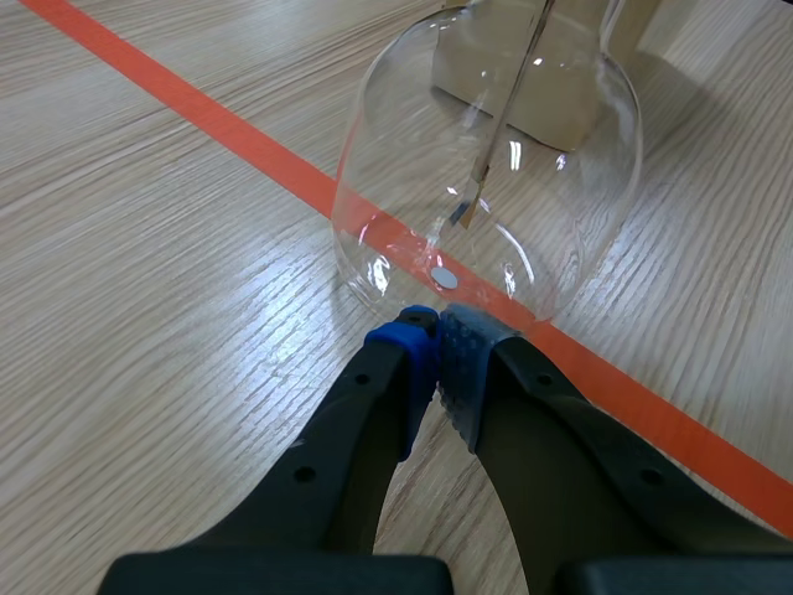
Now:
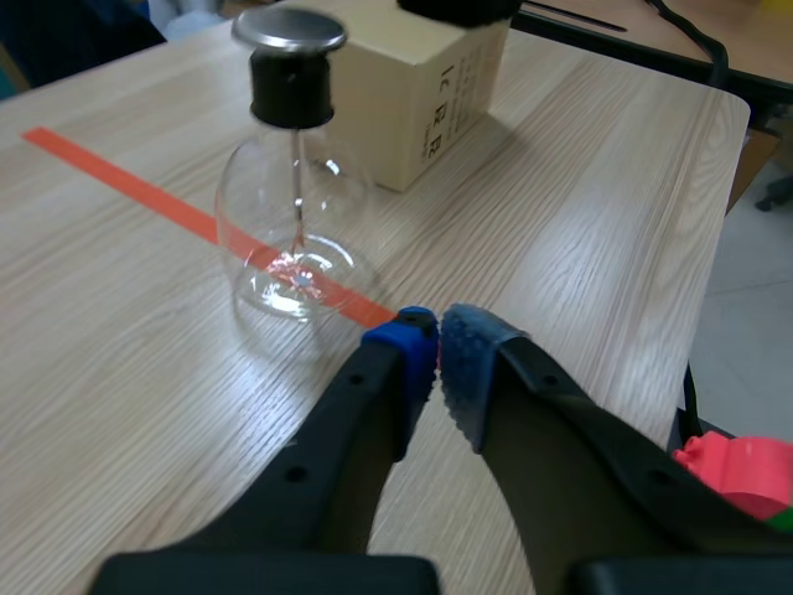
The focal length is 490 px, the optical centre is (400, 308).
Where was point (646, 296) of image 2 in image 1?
out of view
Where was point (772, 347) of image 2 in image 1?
out of view
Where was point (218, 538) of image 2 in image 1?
on the gripper
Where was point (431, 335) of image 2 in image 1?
on the gripper
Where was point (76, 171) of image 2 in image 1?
[96, 60]
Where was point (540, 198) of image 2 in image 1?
[761, 189]
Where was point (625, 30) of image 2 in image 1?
out of view
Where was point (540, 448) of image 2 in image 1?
on the gripper
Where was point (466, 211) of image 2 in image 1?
[664, 194]
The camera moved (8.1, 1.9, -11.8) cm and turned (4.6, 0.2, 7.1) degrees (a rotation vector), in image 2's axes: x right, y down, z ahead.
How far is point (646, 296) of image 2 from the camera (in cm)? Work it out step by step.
In image 1: out of view, so can't triangulate
Depth ≈ 33.7 cm
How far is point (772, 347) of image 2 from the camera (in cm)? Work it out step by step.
In image 1: out of view, so can't triangulate
Depth ≈ 125.8 cm
